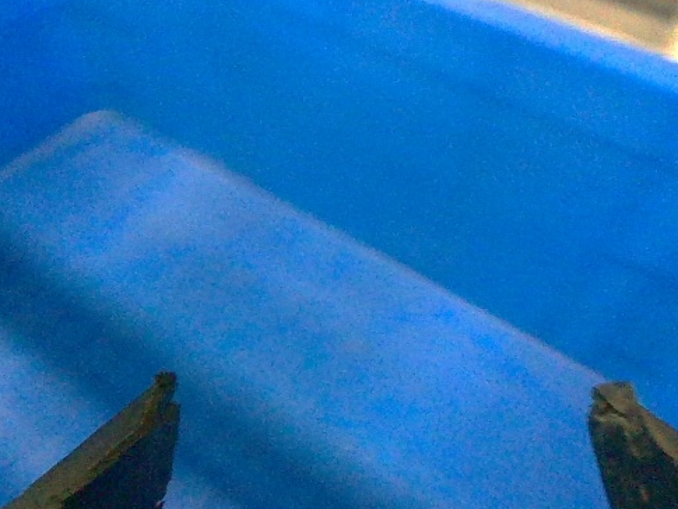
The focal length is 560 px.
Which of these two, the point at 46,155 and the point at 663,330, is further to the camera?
the point at 46,155

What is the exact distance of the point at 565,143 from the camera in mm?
213

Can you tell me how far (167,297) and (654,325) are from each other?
24.2cm

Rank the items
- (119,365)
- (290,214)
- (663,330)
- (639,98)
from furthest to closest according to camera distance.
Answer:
(290,214)
(119,365)
(663,330)
(639,98)

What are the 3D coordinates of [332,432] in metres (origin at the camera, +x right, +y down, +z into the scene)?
(-0.004, 0.086, 0.265)

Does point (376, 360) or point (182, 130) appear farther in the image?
point (182, 130)

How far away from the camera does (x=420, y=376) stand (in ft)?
0.92

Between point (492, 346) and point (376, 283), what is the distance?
0.07 meters

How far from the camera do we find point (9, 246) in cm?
32.5

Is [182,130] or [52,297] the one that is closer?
[52,297]

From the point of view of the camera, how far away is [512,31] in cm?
19.7

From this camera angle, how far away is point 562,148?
21.6cm

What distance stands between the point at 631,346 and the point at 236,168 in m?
0.24

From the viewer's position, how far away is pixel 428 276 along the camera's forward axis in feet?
1.02

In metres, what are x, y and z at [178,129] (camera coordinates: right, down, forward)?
(-0.103, -0.080, 0.359)

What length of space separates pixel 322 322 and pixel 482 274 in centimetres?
8.7

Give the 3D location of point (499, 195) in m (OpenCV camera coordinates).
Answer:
(0.070, -0.026, 0.248)

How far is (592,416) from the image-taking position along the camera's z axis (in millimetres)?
101

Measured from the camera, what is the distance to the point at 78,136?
0.38 metres

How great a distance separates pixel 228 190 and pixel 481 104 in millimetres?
179

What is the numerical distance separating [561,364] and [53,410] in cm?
25.1

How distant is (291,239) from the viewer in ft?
1.07

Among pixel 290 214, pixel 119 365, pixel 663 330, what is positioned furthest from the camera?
pixel 290 214
